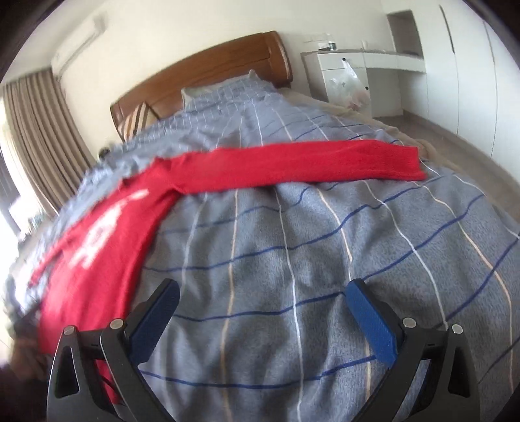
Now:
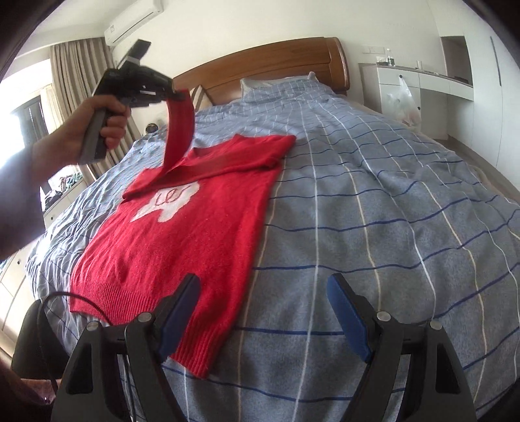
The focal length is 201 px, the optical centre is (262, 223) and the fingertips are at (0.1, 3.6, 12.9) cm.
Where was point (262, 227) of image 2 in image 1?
[140, 270]
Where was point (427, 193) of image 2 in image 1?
[321, 200]
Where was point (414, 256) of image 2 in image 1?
[288, 296]
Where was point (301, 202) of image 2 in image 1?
[178, 237]
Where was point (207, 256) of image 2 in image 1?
[104, 302]
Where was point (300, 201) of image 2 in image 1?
[177, 236]
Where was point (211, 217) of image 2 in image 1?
[111, 260]
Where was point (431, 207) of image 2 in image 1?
[325, 222]
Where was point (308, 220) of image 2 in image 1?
[179, 259]
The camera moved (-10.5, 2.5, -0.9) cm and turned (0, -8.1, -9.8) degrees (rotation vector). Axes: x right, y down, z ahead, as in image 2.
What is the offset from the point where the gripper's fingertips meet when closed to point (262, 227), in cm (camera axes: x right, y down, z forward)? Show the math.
Match in image 1: (140, 270)
Lens distortion: too large to triangulate
Estimated depth ~ 19.8 cm
Right of the camera = (x - centre x) * depth / focal length = (262 - 262) * 19.8 / 201 = 0.0 cm
Down from the camera = (y - centre y) * depth / focal length = (227 - 223) * 19.8 / 201 = 0.4 cm
From the fingertips = (right, down, depth) - fingertips = (0.0, 0.4, 19.8) - (0.1, 3.6, 12.9) = (-0.1, -3.2, 6.9) cm
Between the fingers? no
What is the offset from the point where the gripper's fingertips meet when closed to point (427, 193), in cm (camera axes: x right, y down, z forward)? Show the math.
Match in image 1: (321, 200)
Lens distortion: too large to triangulate
Estimated depth ~ 16.9 cm
Right of the camera ~ 18.8 cm
Down from the camera ~ -3.4 cm
From the fingertips = (right, down, depth) - fingertips = (18.8, -3.4, 16.9) - (0.1, 3.6, 12.9) = (18.7, -7.0, 4.0) cm
Between the fingers? no
